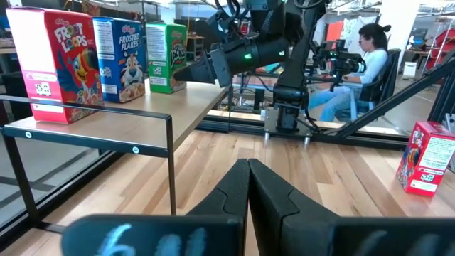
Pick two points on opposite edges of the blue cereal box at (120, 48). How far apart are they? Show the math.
Physical size ≈ 11.8 cm
Opposite edges: (116, 18), (127, 100)
Apparent size = √((127 − 116)² + (100 − 18)²) = 83 px
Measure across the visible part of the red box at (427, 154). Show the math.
Physical size ≈ 13.6 cm
Opposite edges: (413, 192), (440, 123)
Apparent size = √((440 − 413)² + (192 − 123)²) = 74 px
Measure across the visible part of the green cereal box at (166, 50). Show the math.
Physical size ≈ 11.8 cm
Opposite edges: (166, 24), (166, 92)
Apparent size = 92 − 24 = 68 px
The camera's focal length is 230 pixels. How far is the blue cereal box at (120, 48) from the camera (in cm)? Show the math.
Depth = focal length × physical size / apparent size = 230 × 11.8 / 83 = 32.7 cm
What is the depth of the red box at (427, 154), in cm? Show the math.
Depth = focal length × physical size / apparent size = 230 × 13.6 / 74 = 42.3 cm
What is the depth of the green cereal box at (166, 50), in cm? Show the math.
Depth = focal length × physical size / apparent size = 230 × 11.8 / 68 = 39.9 cm
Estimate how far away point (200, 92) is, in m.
0.459
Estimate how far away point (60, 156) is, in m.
2.104
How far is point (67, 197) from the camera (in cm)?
36.5
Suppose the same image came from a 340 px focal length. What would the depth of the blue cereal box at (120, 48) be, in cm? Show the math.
Depth = focal length × physical size / apparent size = 340 × 11.8 / 83 = 48.3 cm
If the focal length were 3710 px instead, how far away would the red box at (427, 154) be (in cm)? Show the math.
Depth = focal length × physical size / apparent size = 3710 × 13.6 / 74 = 681.8 cm
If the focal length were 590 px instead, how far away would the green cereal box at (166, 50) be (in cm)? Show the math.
Depth = focal length × physical size / apparent size = 590 × 11.8 / 68 = 102.4 cm
